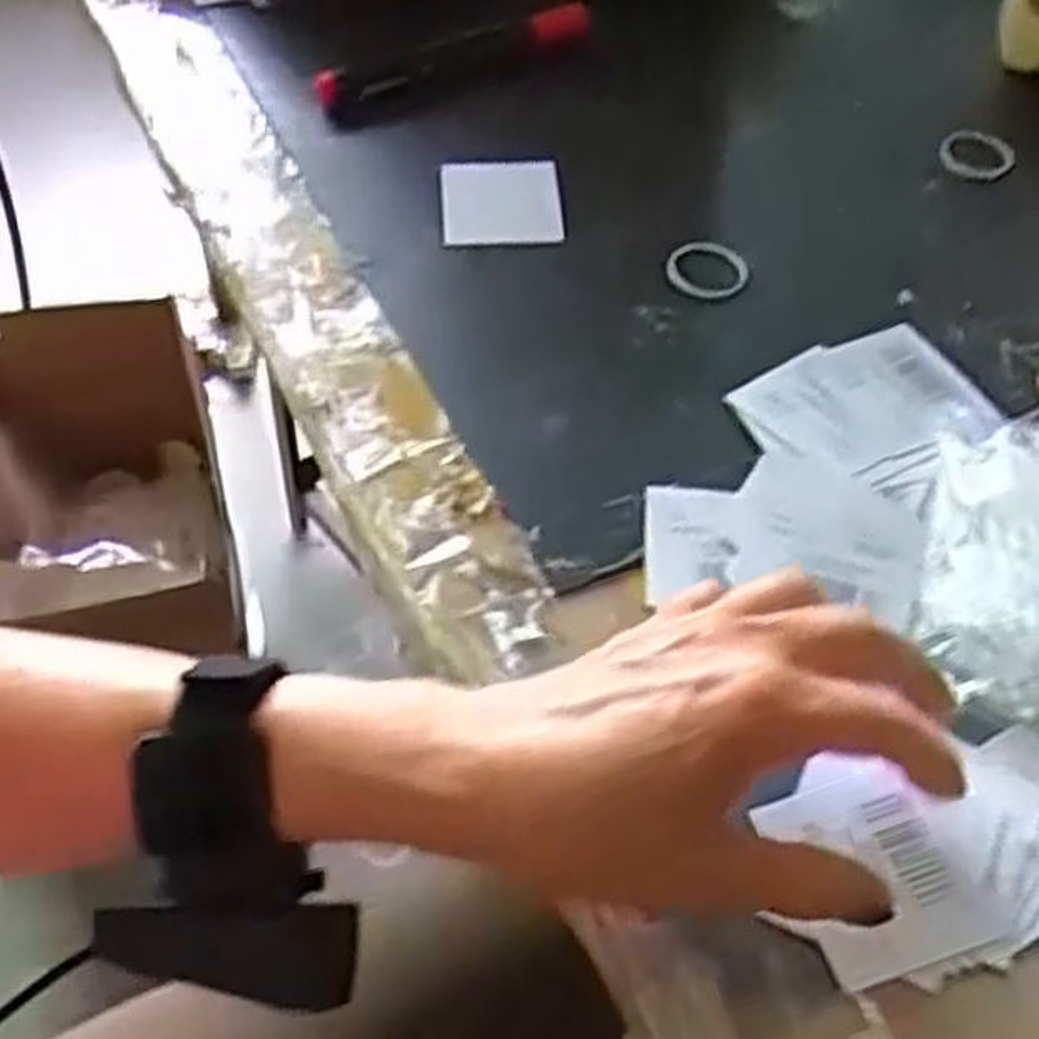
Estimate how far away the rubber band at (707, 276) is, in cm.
51.3
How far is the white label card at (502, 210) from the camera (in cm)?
54.3
